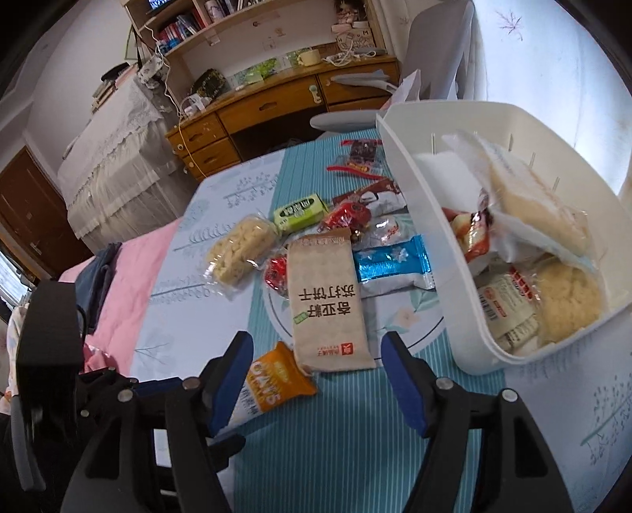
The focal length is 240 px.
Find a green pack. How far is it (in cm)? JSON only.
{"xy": [301, 210], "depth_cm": 28.4}
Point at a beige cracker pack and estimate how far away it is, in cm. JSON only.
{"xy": [325, 299], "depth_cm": 19.6}
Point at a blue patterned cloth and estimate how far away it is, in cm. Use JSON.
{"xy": [355, 434], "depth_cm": 15.4}
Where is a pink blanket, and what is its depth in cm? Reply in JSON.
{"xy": [122, 284], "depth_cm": 61.9}
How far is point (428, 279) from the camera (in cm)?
19.8
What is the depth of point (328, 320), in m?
0.187
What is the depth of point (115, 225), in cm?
130.9
